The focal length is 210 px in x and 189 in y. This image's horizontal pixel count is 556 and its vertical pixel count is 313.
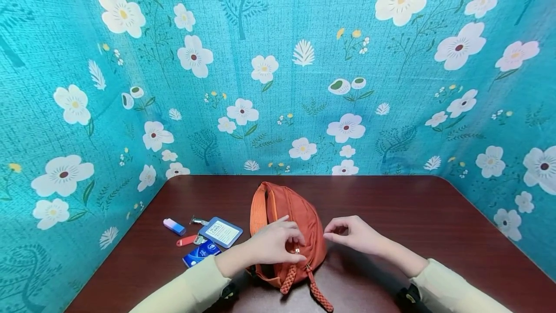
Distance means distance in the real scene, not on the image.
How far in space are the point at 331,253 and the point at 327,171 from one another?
33.4cm

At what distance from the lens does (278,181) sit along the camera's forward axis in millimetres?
785

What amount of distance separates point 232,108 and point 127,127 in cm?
27.3

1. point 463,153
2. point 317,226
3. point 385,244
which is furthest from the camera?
point 463,153

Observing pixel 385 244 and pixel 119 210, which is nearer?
pixel 385 244

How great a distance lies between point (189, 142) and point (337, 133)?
19.55 inches

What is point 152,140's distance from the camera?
669 millimetres

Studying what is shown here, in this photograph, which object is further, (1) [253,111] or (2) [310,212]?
(1) [253,111]

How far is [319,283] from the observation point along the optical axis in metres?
0.444

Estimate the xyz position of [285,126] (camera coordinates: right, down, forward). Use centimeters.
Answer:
(3.7, -10.2, 63.5)

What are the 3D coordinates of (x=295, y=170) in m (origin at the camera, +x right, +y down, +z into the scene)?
(0.080, 0.059, 0.765)

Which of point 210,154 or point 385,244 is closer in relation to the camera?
point 385,244

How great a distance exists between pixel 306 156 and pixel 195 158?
39.9 cm

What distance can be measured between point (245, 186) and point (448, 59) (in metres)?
0.726

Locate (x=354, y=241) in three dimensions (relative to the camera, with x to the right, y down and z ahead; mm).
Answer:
(156, 181, 396)

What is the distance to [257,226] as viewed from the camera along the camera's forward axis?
1.854 ft

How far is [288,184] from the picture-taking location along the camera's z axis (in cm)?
76.2

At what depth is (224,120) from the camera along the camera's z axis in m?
0.623

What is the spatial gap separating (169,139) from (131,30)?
33.8 centimetres

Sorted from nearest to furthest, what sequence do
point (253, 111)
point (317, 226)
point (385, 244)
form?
point (385, 244), point (317, 226), point (253, 111)

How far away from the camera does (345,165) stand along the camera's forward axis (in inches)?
28.91

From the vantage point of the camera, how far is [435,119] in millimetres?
601

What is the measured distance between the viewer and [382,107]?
59.5 centimetres
